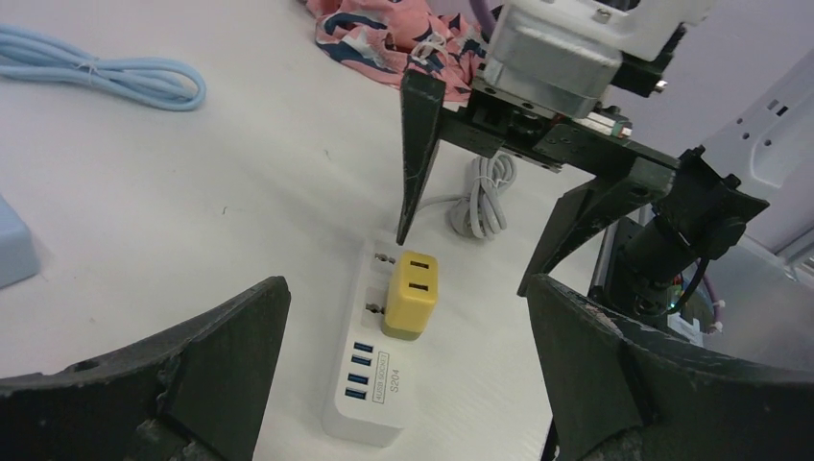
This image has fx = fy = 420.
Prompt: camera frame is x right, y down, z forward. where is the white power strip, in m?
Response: (-0.026, 0.098, 0.241)

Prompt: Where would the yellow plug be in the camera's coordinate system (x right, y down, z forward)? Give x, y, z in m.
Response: (0.000, 0.030, 0.257)

